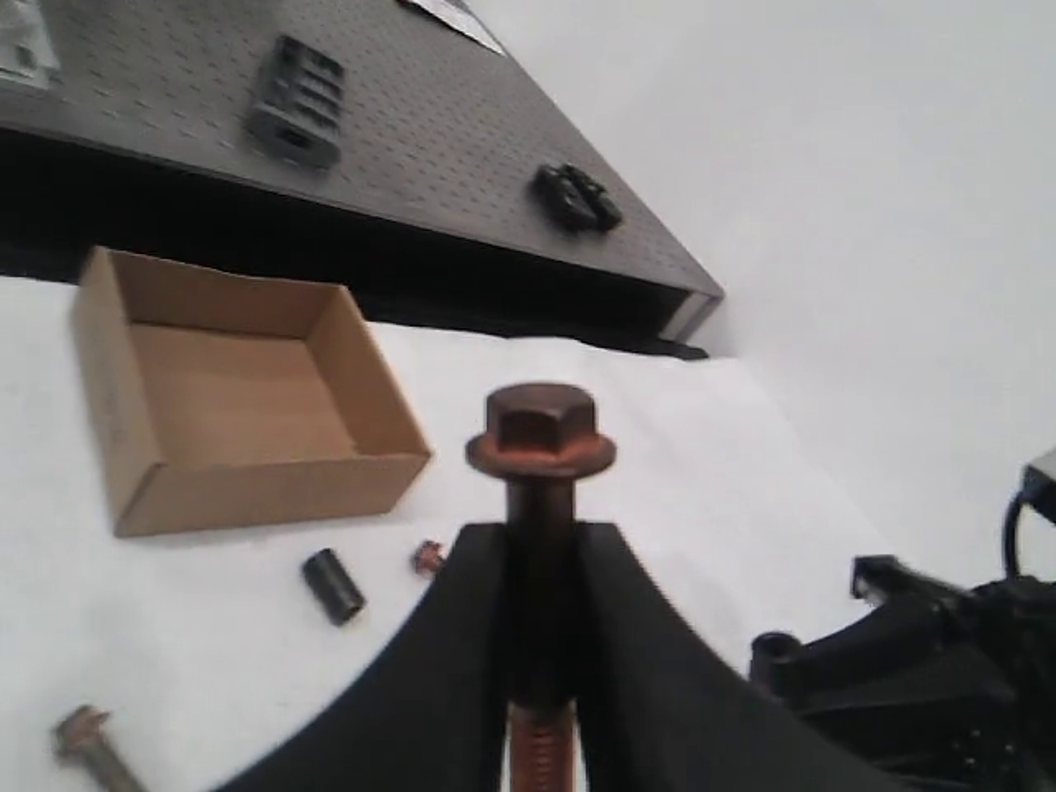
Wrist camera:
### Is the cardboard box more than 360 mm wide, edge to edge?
No.

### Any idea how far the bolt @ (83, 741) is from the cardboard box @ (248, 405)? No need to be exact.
Roughly 212 mm.

